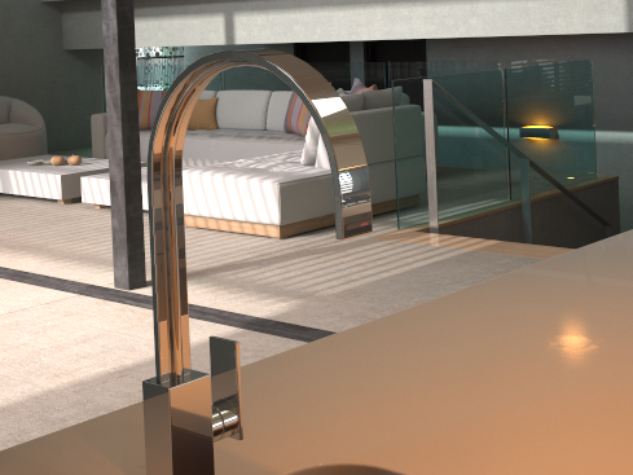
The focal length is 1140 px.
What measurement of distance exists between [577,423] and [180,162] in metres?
0.55

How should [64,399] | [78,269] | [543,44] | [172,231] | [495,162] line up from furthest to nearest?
[543,44] > [495,162] > [78,269] > [64,399] > [172,231]

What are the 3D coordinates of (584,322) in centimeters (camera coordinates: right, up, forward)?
(40, -12, 177)

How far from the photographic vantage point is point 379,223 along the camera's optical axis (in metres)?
7.87

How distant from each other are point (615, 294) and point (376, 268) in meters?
4.55

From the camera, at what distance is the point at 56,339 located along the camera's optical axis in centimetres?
533

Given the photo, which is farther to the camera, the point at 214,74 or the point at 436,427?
the point at 436,427

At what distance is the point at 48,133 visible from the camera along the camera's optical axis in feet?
43.7

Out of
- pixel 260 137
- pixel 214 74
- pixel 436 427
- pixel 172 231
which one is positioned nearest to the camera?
pixel 214 74

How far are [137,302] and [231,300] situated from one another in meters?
0.47

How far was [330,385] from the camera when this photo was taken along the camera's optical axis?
1.52 meters

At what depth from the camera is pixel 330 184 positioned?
766 cm

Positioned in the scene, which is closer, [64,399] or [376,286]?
[64,399]

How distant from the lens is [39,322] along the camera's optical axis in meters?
5.64

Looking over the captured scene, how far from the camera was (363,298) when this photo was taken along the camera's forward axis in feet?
19.1

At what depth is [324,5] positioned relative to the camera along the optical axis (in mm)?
10601

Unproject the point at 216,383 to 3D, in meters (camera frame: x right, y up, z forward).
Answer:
(-0.10, -0.15, 1.22)

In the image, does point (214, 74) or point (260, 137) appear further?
point (260, 137)

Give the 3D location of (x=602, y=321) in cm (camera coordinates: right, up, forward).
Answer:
(43, -12, 177)

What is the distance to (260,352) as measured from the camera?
16.5 feet

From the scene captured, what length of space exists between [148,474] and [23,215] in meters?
7.92

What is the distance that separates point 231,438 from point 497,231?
280 inches

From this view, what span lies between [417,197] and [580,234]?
6.78 ft
